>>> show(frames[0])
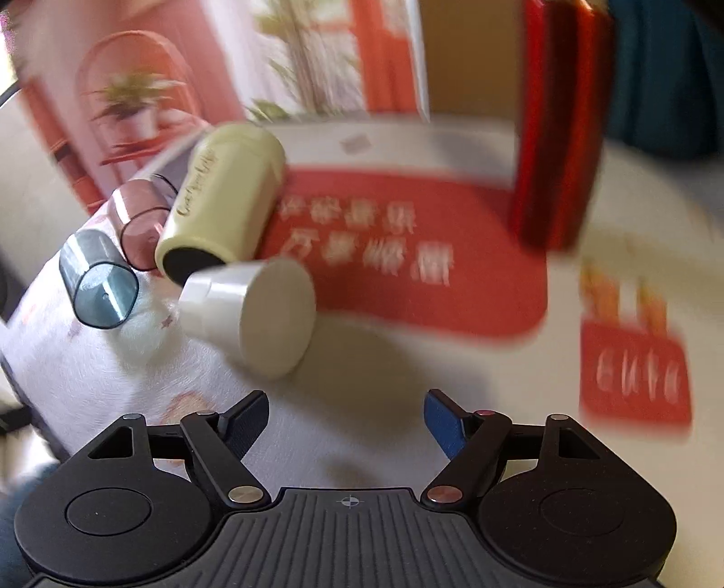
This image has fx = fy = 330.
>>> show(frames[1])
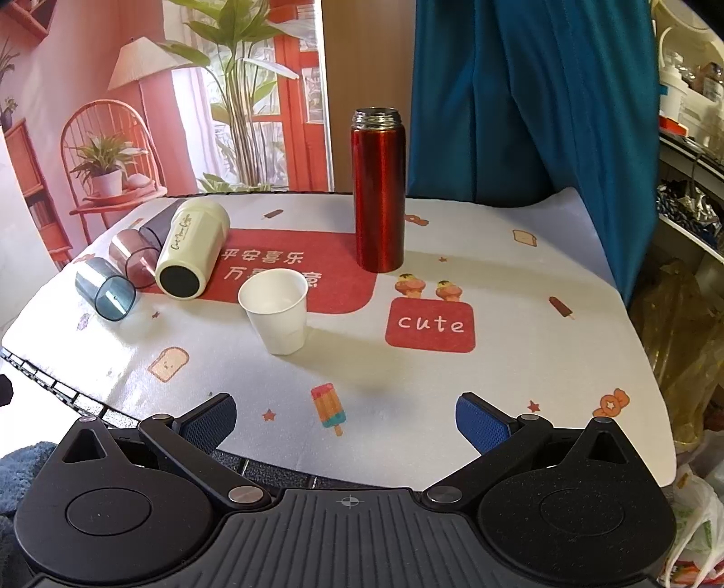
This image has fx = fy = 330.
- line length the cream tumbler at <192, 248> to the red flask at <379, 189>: 23.2 cm
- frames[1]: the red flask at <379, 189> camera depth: 35.7 cm
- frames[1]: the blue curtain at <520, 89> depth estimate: 34.3 cm
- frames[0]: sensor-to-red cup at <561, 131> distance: 14.5 cm
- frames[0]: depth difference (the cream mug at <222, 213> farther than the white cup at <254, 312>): 4.2 cm
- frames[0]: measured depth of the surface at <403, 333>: 20.2 cm
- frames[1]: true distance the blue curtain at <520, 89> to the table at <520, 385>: 38.9 cm
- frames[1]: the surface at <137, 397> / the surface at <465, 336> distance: 34.8 cm
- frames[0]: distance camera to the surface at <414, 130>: 36.9 cm
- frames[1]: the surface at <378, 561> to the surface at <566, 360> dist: 34.2 cm
